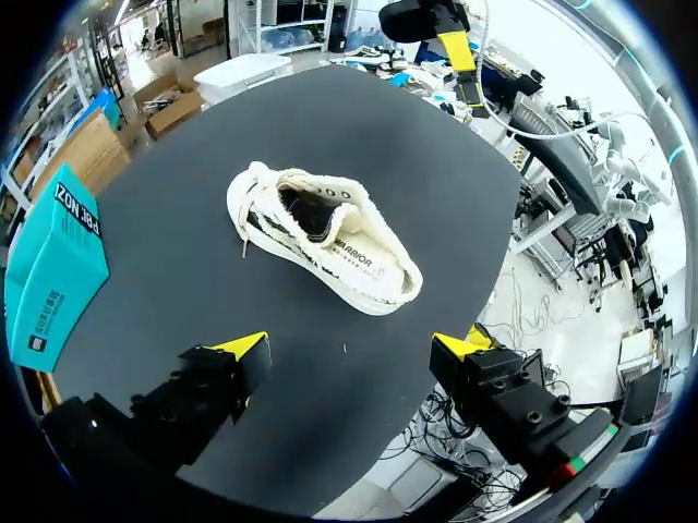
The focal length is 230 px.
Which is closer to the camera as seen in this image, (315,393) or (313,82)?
(315,393)

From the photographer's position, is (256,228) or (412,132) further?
(412,132)

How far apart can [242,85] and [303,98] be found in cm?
36.8

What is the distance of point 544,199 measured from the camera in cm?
137.4

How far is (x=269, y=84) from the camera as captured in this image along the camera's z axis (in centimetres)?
46.2

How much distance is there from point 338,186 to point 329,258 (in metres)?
0.070

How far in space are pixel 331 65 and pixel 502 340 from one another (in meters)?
1.555

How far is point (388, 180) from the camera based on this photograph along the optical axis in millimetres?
356

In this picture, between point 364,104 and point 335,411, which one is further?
point 364,104

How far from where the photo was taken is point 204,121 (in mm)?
370

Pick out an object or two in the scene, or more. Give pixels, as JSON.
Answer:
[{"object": "shoe", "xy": [322, 233]}, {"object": "teal shoebox", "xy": [55, 267]}]

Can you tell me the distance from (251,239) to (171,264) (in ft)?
0.408

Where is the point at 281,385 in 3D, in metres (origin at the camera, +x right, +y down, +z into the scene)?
(-0.074, 0.140, 0.213)

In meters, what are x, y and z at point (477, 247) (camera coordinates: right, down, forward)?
(0.203, -0.013, 0.332)

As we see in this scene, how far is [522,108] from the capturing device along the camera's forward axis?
27.04 inches

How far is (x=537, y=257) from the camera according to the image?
1323 millimetres

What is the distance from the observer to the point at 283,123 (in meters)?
0.384

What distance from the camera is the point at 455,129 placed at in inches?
19.11
